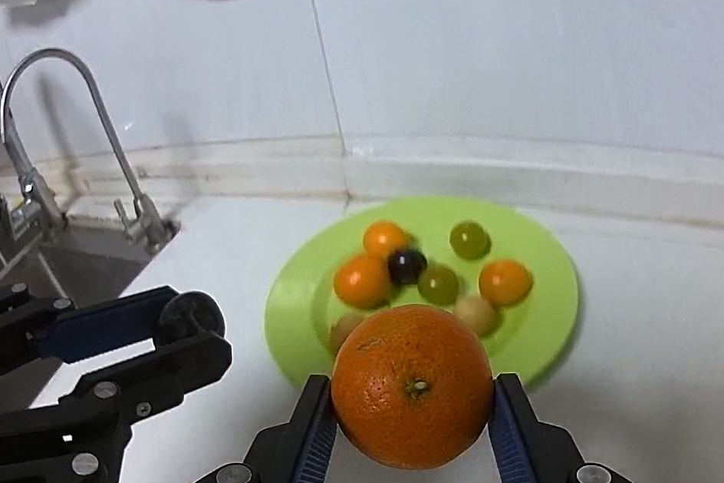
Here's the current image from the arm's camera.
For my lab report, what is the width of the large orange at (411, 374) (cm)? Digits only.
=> 3.8
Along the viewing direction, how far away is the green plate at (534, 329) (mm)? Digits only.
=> 286
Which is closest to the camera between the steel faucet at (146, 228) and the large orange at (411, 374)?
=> large orange
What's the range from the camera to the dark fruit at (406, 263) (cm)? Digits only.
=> 33.4
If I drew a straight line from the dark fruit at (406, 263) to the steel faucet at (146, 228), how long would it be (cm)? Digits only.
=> 31.7
